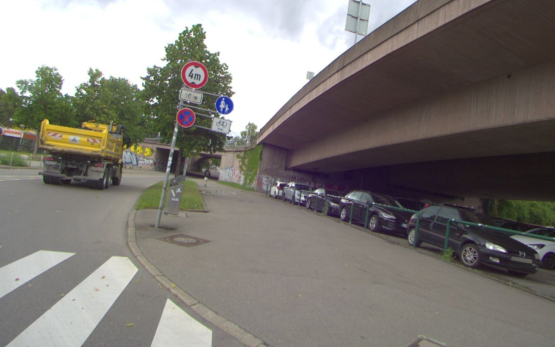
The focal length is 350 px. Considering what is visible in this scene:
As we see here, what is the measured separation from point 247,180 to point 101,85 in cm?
2416

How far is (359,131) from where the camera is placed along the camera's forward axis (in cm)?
2360

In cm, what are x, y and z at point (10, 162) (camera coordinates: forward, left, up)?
(2381, 1823, 70)

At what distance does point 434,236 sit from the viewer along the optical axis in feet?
32.2

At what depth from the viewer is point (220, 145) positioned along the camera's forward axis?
20302 millimetres

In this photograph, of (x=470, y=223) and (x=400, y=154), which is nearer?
(x=470, y=223)

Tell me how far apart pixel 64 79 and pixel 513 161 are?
44016 millimetres

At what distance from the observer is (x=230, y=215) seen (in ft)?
38.6

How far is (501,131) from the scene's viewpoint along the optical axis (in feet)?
44.7

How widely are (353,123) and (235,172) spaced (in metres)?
33.0

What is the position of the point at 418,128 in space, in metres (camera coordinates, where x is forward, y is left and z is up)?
(17.55, -7.12, 2.20)

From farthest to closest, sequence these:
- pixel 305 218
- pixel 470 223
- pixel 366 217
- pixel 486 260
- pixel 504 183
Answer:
1. pixel 504 183
2. pixel 305 218
3. pixel 366 217
4. pixel 470 223
5. pixel 486 260

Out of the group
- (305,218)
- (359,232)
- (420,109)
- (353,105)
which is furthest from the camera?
(353,105)

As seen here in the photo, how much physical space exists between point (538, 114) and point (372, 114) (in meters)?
10.2

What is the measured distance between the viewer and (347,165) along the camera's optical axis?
31.1 metres

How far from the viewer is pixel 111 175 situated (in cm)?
1826

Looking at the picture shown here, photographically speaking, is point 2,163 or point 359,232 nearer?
point 359,232

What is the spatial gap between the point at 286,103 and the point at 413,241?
63.7ft

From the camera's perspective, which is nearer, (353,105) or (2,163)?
(353,105)

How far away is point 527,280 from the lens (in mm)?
8215

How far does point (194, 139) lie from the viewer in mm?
19214

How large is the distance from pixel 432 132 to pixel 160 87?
14.1 m

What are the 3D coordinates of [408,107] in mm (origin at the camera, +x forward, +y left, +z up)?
(18573, -7028, 3383)
